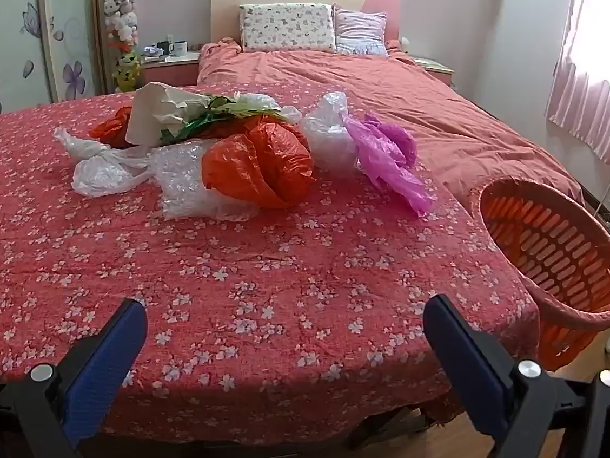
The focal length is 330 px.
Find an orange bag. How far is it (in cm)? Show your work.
Pixel: (265, 166)
Edges: (202, 164), (312, 160)
Span in the image = √((312 − 202)² + (164 − 160)²) = 110 px
Actual span ≈ 8.8 cm
Distance = focal length × actual span ÷ span in the image = 330 × 8.8 ÷ 110 = 26.4 cm
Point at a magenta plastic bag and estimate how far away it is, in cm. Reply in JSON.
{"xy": [379, 161], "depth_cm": 24.4}
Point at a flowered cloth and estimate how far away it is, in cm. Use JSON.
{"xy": [286, 320], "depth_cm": 18.5}
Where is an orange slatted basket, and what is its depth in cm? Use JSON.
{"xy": [565, 256], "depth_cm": 37.9}
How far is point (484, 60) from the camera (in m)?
2.653
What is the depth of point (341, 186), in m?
0.301
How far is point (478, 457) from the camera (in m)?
0.621
